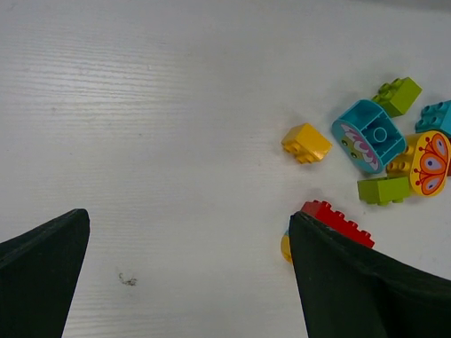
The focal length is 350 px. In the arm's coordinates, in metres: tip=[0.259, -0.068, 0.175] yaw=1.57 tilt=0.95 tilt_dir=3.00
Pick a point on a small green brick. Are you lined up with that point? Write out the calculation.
Small green brick: at (396, 97)
Where the gripper would land, going straight down: (159, 207)
Error right in the image ~ 0.212 m
Error up in the image ~ 0.100 m
Image right, in the arm's axes = (cos(yaw), sin(yaw)) = (cos(1.57), sin(1.57)) = (0.001, 1.000)
Image up, in the arm's axes = (-sin(yaw), cos(yaw)) = (-1.000, 0.001)
Move = error right * image right + error up * image up = 0.212 * (0.001, 1.000) + 0.100 * (-1.000, 0.001) = (-0.100, 0.212) m
New position = tip + move = (0.259, -0.068) + (-0.100, 0.212) = (0.159, 0.144) m
Distance to move = sqrt((-0.100)**2 + 0.212**2) = 0.234 m
Lined up (within 0.02 m)? 0.234 >= 0.02, so no
